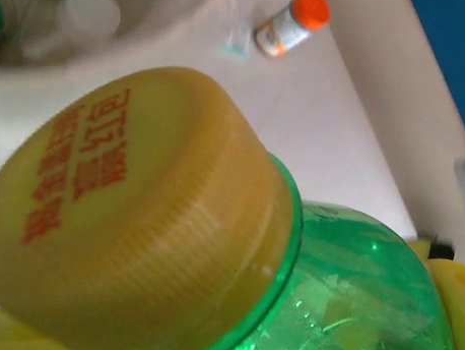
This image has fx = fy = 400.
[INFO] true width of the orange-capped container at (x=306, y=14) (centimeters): 5
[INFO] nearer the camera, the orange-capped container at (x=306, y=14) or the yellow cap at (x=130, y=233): yellow cap
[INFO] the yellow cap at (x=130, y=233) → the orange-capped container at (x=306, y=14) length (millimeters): 493
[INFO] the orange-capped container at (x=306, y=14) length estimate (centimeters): 11
